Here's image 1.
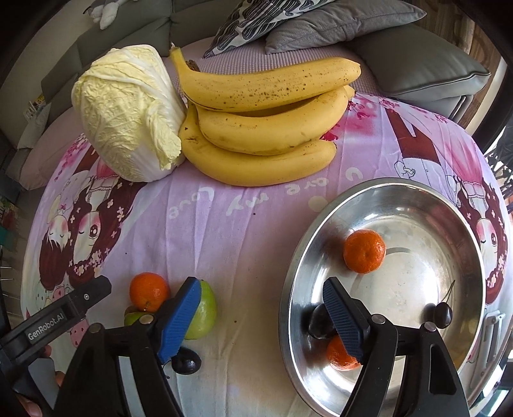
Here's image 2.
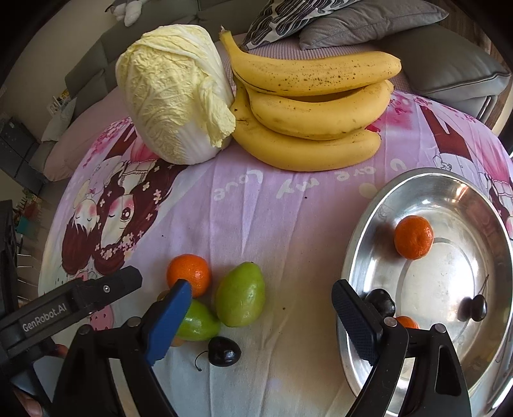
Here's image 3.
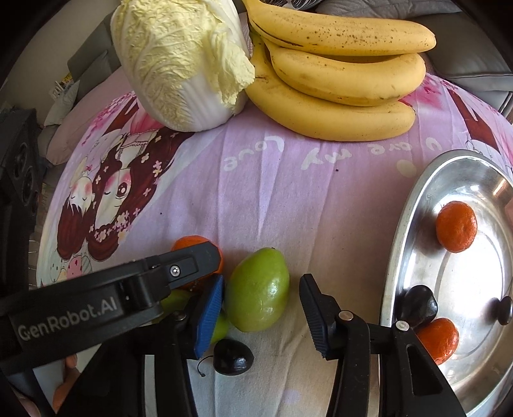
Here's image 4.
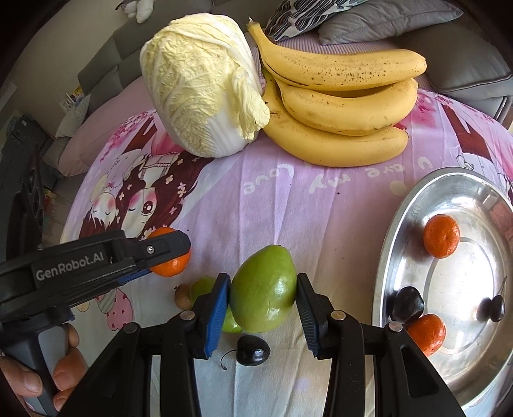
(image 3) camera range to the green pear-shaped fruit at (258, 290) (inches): 4.0
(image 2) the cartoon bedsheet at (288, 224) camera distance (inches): 6.8
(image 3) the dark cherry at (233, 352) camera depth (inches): 4.2
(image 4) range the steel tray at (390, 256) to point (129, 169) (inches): 14.7
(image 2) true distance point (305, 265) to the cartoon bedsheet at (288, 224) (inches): 1.5
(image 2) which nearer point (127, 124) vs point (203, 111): point (203, 111)
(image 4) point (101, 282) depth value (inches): 2.3
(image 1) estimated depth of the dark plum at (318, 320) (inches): 5.3
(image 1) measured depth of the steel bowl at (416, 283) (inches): 5.6
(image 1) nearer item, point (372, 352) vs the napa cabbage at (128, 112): point (372, 352)
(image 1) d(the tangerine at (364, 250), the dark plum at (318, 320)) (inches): 2.5
